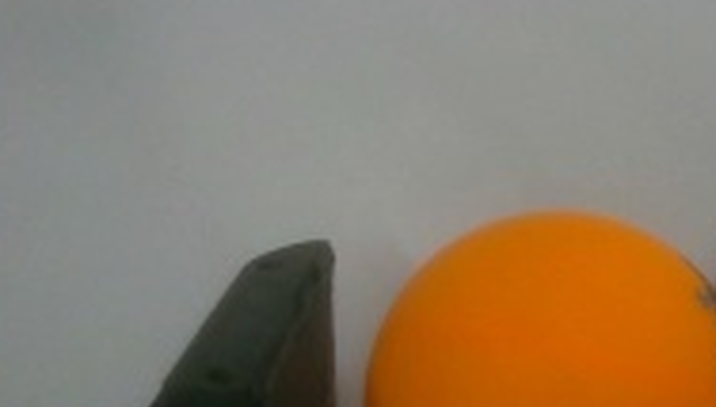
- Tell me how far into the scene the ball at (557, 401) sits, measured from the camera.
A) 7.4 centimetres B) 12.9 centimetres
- A)
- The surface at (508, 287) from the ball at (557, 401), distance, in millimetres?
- 12 millimetres
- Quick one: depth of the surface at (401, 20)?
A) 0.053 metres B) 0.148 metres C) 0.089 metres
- B)
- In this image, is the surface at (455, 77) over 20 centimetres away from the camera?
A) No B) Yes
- A)
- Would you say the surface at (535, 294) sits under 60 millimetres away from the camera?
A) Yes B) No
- B)
